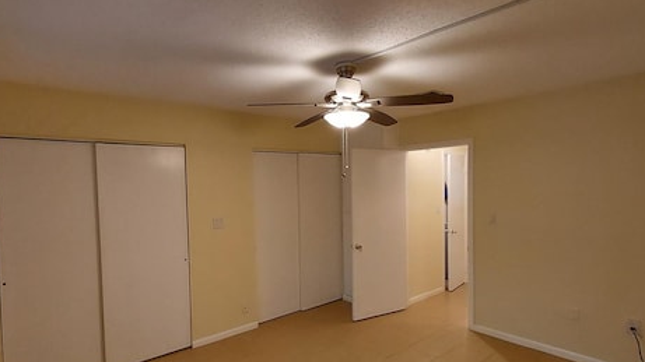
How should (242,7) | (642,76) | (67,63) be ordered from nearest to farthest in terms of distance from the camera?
(242,7) < (67,63) < (642,76)

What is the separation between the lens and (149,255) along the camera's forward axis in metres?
3.07

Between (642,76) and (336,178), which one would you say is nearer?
(642,76)

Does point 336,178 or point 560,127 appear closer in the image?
point 560,127

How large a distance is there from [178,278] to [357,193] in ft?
6.61

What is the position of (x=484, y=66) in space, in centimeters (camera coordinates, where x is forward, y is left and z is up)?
(253, -105, 74)

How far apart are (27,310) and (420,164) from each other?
4.20m

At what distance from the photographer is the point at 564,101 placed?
322 cm

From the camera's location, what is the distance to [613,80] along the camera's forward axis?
2988 millimetres

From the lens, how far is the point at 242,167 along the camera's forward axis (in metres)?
3.72

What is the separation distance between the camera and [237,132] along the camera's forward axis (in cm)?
367

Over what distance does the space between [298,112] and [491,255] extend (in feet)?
7.83

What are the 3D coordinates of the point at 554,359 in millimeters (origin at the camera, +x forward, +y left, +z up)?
(3170, -1954, -1528)

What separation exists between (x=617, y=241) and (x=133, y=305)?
12.9ft

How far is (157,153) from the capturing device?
124 inches

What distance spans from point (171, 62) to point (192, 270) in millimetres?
1958

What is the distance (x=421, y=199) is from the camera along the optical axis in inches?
186

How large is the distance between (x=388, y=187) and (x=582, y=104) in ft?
6.13

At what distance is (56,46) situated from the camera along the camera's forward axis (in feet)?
6.26

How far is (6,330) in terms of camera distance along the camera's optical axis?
2394 millimetres

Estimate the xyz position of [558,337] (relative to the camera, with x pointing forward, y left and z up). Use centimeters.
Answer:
(325, -203, -136)

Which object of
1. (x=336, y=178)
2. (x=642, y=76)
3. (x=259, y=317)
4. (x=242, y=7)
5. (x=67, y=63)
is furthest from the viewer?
(x=336, y=178)

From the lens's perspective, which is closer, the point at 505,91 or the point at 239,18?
the point at 239,18
